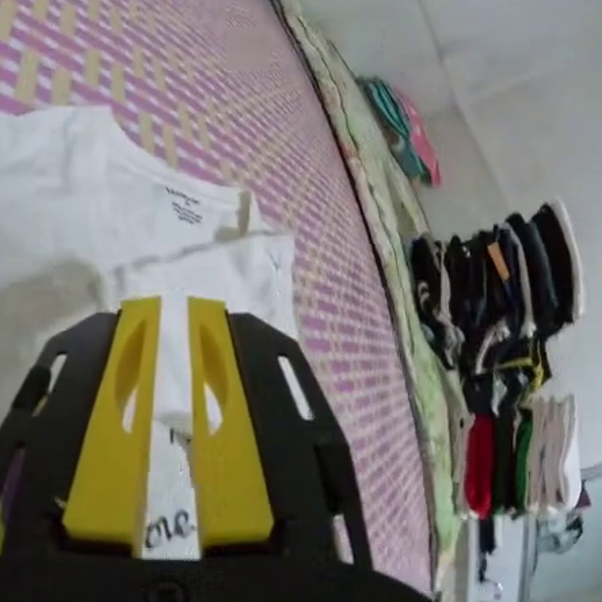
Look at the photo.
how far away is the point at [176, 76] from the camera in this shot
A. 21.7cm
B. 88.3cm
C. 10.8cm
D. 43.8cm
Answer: D
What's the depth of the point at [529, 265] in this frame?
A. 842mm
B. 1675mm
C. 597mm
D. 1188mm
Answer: D
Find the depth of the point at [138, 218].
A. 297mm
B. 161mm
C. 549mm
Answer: A
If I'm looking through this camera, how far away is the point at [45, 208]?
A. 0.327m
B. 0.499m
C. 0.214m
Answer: C
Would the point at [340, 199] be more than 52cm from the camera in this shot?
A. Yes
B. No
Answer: A
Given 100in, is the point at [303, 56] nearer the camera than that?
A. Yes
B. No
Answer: A
